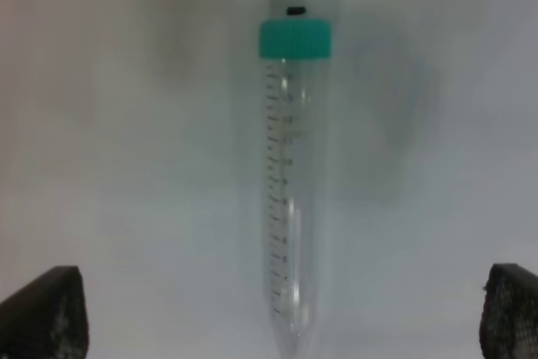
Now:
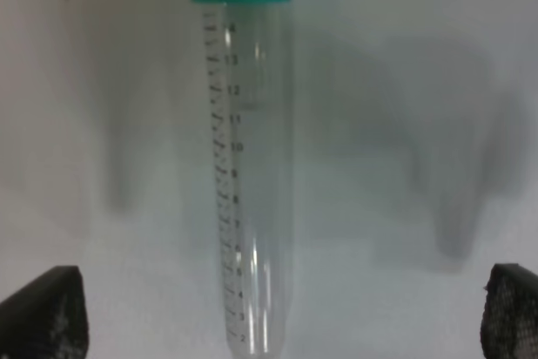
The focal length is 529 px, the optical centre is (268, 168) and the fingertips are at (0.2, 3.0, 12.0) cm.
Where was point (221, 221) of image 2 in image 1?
[271, 219]
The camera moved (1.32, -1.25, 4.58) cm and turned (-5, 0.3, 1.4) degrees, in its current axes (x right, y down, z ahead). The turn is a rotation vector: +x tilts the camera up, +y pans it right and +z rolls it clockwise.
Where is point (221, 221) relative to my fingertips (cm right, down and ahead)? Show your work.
In image 1: (271, 219)
Lens distortion: small
Corrected for the turn = (271, 219) rotated by (5, -0.3, -1.4) degrees = (269, 173)
Parallax in x = 269 - 221 = 48 px
Pixels from centre = 269 - 268 = 1 px
Depth = (focal length * move right - pixels from centre * move ahead) / parallax = (529 * 1.32 - 1 * 4.58) / 48 = (698.28 - 4.58) / 48 = 693.7 / 48 = 14.5 cm
Right of the camera = (x - centre x) * depth / focal length = (221 - 268) * 14.5 / 529 = -1.3 cm
Down from the camera = (y - centre y) * depth / focal length = (221 - 168) * 14.5 / 529 = 1.5 cm
From the fingertips = (right, down, depth) - fingertips = (-1.3, 1.5, 14.5) - (0.2, 3.0, 12.0) = (-1.5, -1.5, 2.5) cm
Would the fingertips close on that exact spot? no
